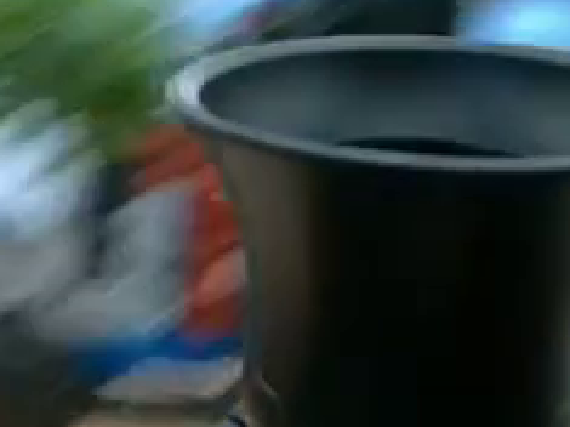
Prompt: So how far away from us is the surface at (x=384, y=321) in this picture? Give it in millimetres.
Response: 62 mm

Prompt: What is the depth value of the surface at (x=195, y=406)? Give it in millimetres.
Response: 750 mm

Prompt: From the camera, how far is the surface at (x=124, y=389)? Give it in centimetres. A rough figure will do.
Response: 76 cm

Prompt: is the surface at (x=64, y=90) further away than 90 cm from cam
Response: no

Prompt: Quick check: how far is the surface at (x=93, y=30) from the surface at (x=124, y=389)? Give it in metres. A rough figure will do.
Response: 0.35 m

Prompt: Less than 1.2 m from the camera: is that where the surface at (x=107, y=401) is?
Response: yes

